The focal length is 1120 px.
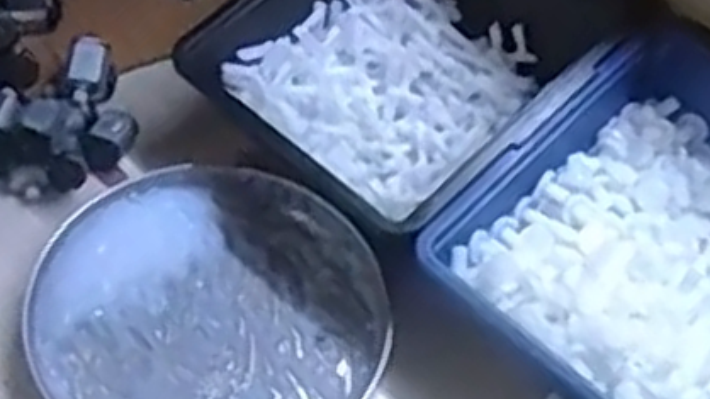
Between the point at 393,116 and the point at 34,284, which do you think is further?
the point at 393,116

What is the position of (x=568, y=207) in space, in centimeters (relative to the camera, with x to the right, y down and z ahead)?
(8.8, 0.3, 47.3)

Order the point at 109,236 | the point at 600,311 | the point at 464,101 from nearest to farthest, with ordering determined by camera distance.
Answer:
1. the point at 600,311
2. the point at 109,236
3. the point at 464,101

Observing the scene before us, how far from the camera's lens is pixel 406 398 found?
44.8cm

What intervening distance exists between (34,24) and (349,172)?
0.597 feet

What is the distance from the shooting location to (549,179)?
471 mm

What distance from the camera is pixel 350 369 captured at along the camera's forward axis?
46.3 cm

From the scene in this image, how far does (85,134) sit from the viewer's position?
50.7 centimetres

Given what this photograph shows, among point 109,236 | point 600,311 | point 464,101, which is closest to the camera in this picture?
point 600,311

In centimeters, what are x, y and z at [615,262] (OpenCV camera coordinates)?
(10.4, 2.5, 45.5)

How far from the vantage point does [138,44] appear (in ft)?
1.848

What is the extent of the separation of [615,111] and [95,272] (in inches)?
9.19

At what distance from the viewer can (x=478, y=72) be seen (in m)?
0.535

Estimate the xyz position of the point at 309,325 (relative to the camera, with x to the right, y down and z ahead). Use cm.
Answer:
(-1.9, 5.3, 47.3)

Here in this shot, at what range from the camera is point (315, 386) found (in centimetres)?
45.5

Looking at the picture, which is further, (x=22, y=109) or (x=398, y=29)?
(x=398, y=29)

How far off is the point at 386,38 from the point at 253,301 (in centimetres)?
14.5

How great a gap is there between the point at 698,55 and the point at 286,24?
186 millimetres

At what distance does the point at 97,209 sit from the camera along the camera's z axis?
1.577 feet

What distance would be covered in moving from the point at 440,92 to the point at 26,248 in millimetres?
201

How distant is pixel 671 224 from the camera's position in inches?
18.73

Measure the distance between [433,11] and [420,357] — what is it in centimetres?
18.1

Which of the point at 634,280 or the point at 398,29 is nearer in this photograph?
the point at 634,280
